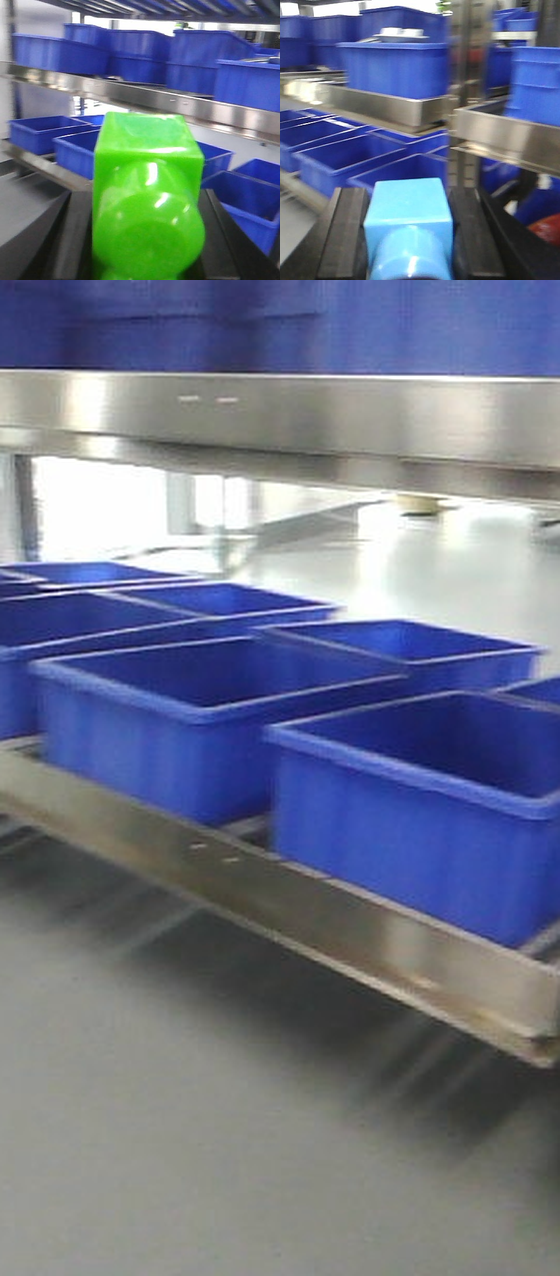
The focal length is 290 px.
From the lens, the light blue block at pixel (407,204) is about 11 centimetres away.
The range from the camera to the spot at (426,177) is 142 centimetres.
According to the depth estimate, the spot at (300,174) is 139 centimetres from the camera.
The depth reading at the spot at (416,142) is 155 centimetres.
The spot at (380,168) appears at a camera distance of 123 centimetres.
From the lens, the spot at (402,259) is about 9 centimetres away.
